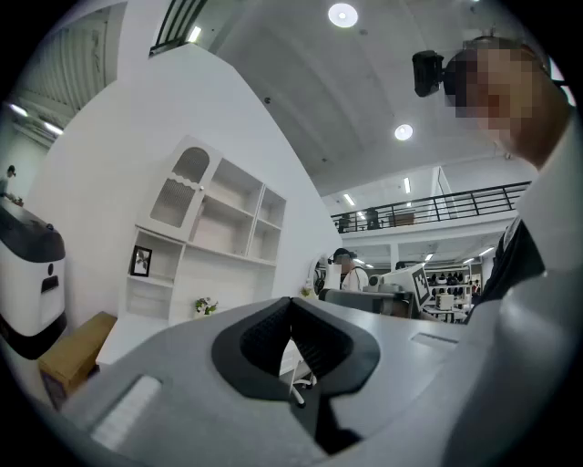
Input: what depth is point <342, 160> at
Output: Somewhere near 504 cm.
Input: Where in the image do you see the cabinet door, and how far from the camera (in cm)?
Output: <178, 191>, 65 cm
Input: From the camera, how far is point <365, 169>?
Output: Somewhere near 485 cm.
